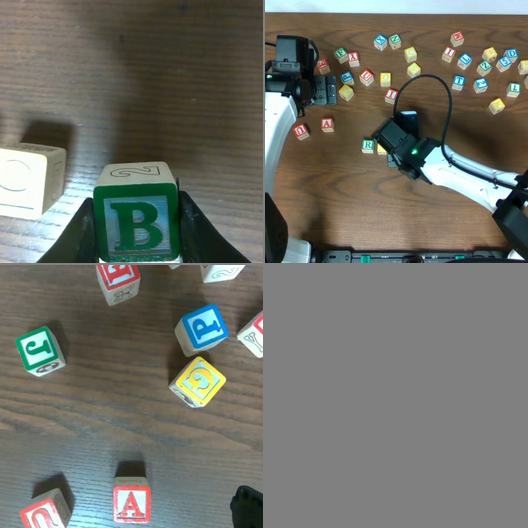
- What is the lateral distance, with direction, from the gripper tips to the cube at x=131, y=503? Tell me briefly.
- Should be 2.3 cm right.
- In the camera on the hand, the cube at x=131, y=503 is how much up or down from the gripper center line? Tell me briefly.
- Approximately 8.7 cm down.
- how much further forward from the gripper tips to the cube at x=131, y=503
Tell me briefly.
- Close to 8.2 cm.
